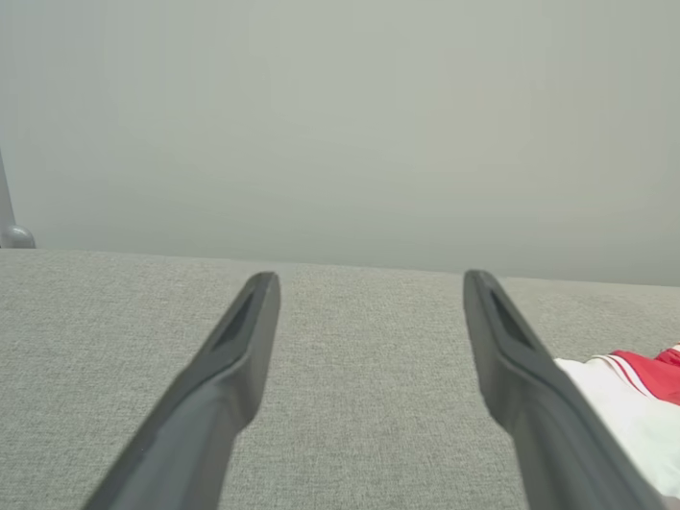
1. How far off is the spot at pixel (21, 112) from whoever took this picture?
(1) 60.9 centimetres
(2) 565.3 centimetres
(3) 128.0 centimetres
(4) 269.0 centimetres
(1) 60.9 centimetres
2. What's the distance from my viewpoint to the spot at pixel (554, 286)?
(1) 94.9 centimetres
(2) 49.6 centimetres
(2) 49.6 centimetres
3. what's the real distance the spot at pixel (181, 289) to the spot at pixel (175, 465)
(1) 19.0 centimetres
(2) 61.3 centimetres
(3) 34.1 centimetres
(3) 34.1 centimetres
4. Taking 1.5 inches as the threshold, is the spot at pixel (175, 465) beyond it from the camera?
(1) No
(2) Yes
(2) Yes
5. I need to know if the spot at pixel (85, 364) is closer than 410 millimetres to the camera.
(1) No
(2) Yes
(2) Yes
